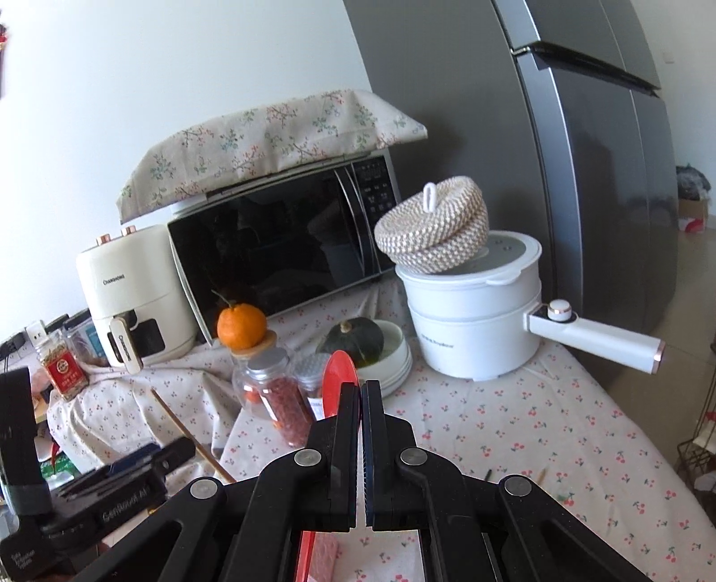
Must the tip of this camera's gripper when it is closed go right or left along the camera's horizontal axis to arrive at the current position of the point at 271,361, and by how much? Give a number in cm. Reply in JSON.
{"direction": "left", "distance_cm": 11.8}

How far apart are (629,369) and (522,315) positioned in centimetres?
66.8

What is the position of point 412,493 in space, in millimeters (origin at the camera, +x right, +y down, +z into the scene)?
(13, 47, 70)

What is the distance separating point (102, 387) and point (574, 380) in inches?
36.24

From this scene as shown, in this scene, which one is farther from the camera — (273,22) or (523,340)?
(273,22)

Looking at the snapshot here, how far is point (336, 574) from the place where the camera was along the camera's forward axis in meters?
0.259

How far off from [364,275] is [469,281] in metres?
0.320

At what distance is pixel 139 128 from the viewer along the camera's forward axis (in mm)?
688

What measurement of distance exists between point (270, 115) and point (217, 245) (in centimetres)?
25.8

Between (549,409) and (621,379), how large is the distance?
1.925ft

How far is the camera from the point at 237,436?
1.661ft

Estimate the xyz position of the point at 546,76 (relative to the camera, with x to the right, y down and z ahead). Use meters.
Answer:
(0.310, -0.374, 0.391)

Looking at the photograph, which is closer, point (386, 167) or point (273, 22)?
point (386, 167)

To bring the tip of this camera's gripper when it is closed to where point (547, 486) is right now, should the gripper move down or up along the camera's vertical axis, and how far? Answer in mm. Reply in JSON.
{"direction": "down", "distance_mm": 173}

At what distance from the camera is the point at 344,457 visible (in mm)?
80

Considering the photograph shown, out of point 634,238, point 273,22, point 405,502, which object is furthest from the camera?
point 273,22

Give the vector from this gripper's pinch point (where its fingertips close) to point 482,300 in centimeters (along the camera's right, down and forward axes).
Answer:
(16.3, -3.8, 29.4)

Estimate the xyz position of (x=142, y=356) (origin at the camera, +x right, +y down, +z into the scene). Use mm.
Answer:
(-466, 118, 592)

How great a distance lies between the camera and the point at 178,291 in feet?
2.175

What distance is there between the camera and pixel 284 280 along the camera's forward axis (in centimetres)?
64.1

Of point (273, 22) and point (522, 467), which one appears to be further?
point (273, 22)

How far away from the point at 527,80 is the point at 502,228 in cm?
32.7

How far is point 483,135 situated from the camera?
23.31 inches

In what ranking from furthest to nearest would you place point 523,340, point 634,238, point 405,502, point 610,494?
1. point 634,238
2. point 523,340
3. point 610,494
4. point 405,502

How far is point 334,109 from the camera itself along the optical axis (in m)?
0.562

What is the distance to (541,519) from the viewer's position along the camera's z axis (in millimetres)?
52

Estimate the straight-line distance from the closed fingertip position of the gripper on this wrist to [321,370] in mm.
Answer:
308
